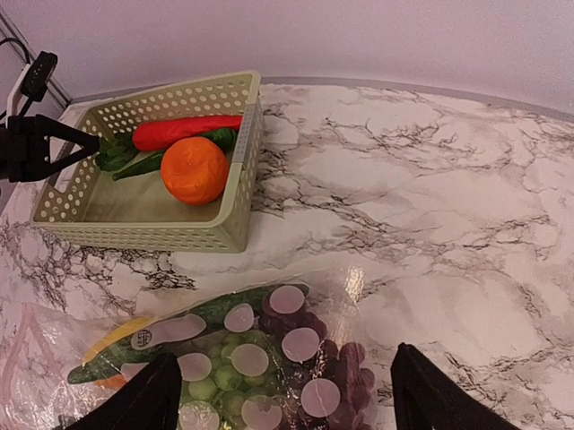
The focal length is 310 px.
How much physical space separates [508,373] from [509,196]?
191mm

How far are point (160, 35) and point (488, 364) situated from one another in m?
0.639

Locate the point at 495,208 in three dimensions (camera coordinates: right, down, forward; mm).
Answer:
(235, -5, 281)

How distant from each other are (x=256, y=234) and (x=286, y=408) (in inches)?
7.52

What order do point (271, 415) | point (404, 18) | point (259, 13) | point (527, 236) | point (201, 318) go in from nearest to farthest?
point (271, 415) < point (201, 318) < point (527, 236) < point (404, 18) < point (259, 13)

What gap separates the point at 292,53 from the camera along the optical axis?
430 millimetres

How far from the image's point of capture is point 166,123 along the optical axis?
398 millimetres

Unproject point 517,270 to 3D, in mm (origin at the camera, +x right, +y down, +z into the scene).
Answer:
(240, 58, 245)

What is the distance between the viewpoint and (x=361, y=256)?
0.293 metres

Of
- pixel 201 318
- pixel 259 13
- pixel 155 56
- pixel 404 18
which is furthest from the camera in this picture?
pixel 155 56

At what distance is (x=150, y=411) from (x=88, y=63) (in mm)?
718

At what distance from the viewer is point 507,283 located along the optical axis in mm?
243

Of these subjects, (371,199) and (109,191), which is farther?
(109,191)

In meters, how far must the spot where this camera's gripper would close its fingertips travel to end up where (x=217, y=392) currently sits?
0.114

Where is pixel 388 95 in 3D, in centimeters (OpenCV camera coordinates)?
(15.1, -16.3, 39.1)

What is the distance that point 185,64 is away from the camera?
19.61 inches

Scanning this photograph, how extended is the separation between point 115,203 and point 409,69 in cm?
46.7

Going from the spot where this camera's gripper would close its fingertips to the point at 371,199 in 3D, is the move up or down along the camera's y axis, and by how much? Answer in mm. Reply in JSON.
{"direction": "up", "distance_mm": 65}

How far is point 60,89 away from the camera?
0.627m

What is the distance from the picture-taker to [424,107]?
369 millimetres

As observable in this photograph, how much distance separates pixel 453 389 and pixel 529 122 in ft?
1.431

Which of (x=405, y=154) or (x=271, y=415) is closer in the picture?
(x=271, y=415)

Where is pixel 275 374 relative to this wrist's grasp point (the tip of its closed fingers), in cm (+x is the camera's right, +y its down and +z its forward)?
(-0.5, 5.7, 9.4)

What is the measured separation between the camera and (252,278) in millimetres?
306

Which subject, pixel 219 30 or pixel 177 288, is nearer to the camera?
pixel 177 288

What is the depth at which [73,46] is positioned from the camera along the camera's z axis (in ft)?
1.618

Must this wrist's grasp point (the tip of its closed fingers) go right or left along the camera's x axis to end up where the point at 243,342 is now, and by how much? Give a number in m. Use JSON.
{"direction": "left", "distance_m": 0.029}
